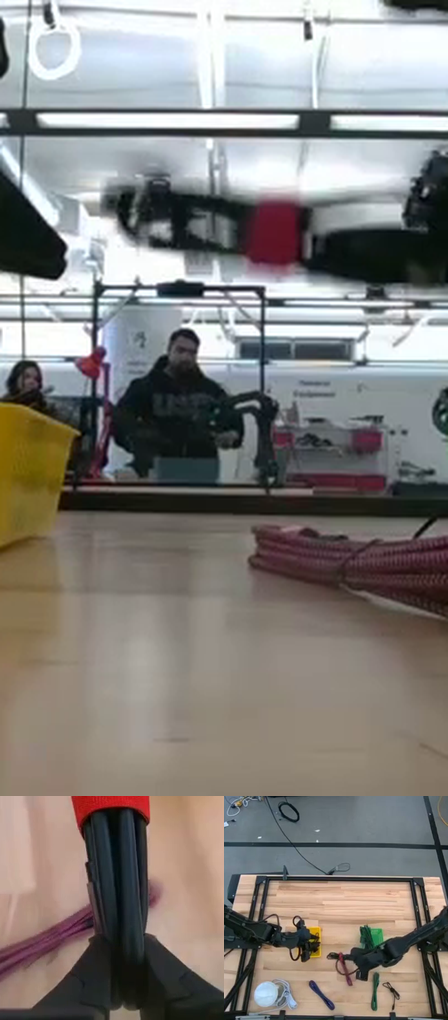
Depth to the red strap at (110, 800), please. In inches, please.
Roughly 3.9 inches.
So how far away from us is the surface at (195, 959) in this picture in inches?
Maybe 8.8 inches.
Does the camera see the surface at (87, 917) from a shorter distance than the surface at (124, 957)? True or false?
false
Camera-to-surface at (77, 858) range in inches?
Roughly 9.2 inches from the viewpoint.
The surface at (87, 917) from the red strap at (110, 800), distance in inches?
Best guess: 5.1 inches.
What distance is the surface at (146, 986) from the camera at in inches?
3.2 inches.
Say the depth of the surface at (182, 984). In inches, please.
Its depth is about 2.8 inches.
What is the depth value of the surface at (40, 862) in inches?
I'd say 9.1 inches.
